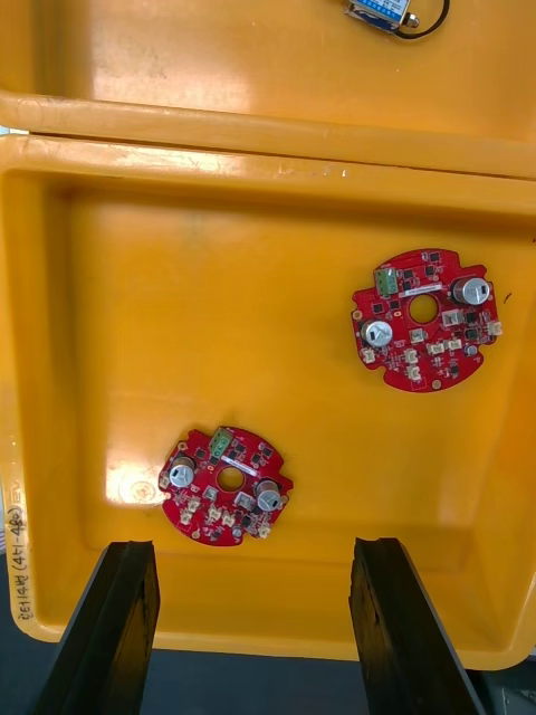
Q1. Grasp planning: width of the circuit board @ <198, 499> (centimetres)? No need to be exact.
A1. 9 centimetres

